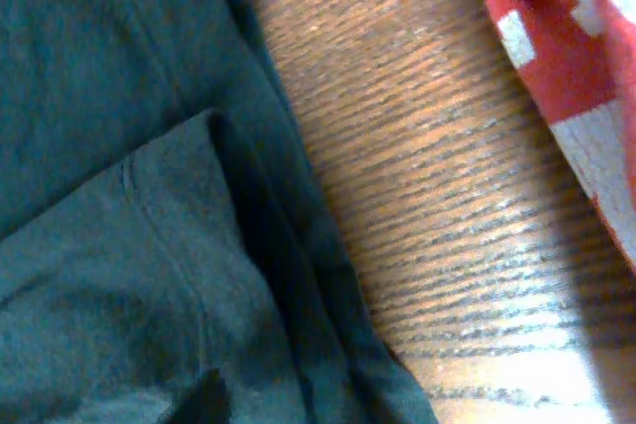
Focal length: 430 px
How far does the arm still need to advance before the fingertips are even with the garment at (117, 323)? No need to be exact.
0.03 m.
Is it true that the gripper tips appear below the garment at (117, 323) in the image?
Yes.
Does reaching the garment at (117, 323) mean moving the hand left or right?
Left.
